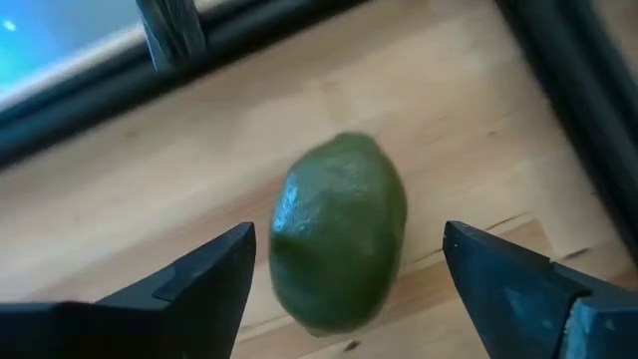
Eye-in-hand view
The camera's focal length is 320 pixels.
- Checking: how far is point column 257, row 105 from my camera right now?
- 15.8cm
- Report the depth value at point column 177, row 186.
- 16.0cm
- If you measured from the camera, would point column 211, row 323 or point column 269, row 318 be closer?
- point column 211, row 323
